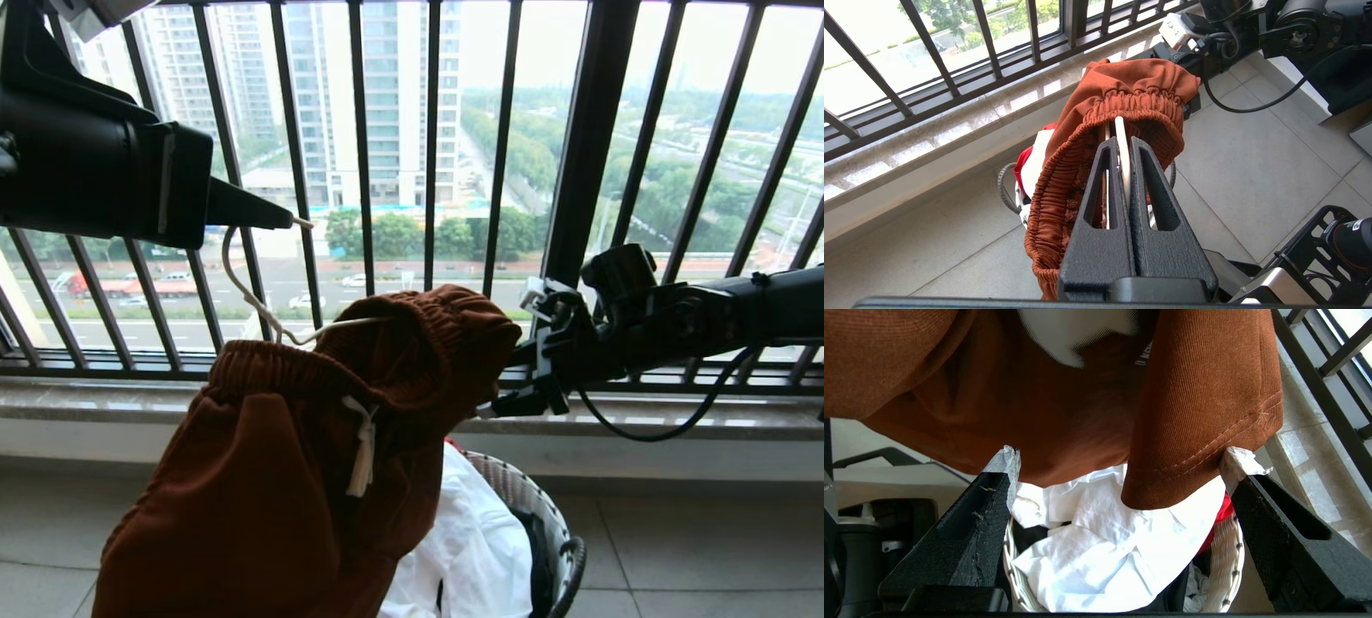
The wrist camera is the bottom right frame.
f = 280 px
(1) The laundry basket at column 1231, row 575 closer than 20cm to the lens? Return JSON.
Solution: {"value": false}
